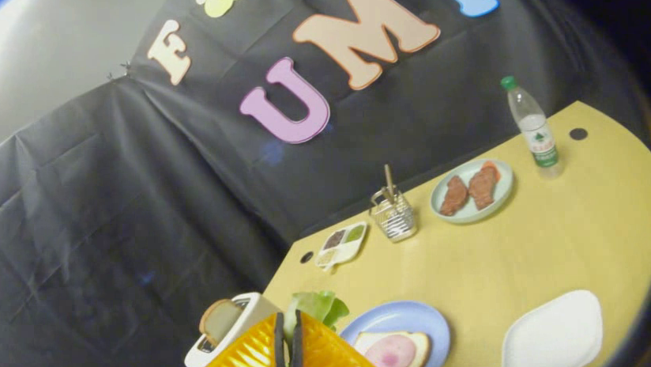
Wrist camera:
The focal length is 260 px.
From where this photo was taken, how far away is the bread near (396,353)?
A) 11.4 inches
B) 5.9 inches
A
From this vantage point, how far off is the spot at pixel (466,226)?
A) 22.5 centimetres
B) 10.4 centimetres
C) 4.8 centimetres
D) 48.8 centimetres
D
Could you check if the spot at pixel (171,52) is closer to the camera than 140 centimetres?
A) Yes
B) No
A
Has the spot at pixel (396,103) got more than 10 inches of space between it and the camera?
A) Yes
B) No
A
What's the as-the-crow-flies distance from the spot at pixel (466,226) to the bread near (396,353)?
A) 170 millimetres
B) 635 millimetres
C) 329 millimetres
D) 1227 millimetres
C
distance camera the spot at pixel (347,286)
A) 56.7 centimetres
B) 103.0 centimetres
A
